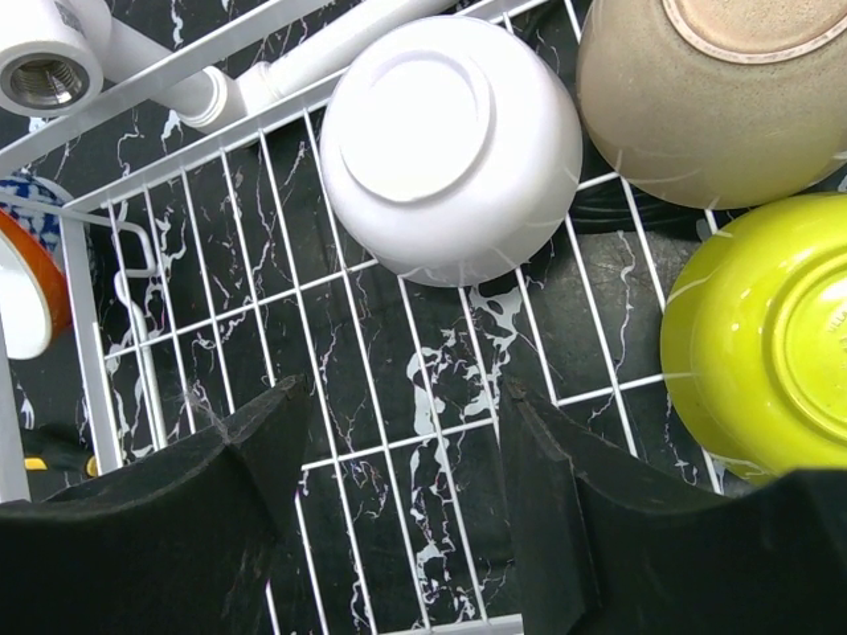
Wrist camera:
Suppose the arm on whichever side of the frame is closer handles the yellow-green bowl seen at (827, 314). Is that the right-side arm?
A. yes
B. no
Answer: A
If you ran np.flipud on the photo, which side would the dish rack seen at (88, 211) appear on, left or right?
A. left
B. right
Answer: A
